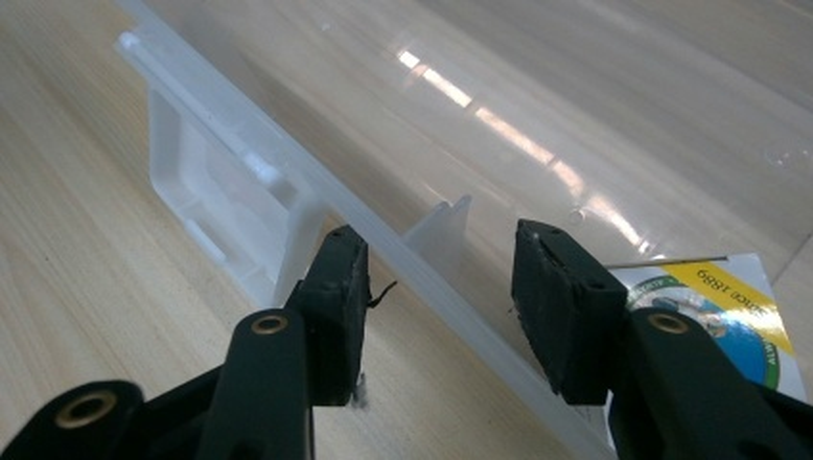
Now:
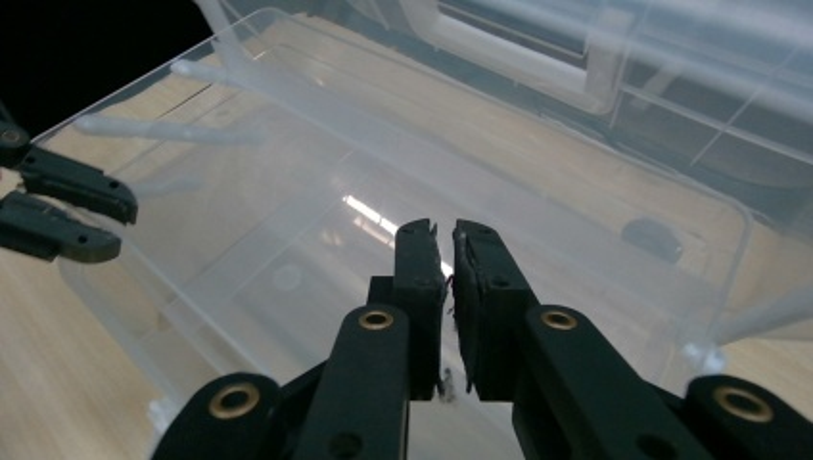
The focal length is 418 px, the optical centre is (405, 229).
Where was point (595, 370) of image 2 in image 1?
on the gripper
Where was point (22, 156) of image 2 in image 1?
moved
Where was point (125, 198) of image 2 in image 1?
moved
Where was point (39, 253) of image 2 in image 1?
moved
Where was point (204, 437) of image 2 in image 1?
on the gripper
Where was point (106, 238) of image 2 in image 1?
moved
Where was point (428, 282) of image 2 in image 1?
on the gripper
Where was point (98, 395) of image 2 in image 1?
[110, 132]
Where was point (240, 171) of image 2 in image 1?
out of view
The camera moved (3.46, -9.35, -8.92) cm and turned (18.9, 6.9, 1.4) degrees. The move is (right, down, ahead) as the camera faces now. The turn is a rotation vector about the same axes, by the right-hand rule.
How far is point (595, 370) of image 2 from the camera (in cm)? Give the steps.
Same point in image 1: it moves with the camera, so can't triangulate
Estimated depth ≈ 6.0 cm
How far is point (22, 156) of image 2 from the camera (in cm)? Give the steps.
Same point in image 1: it moved, so can't triangulate
Estimated depth ≈ 16.6 cm
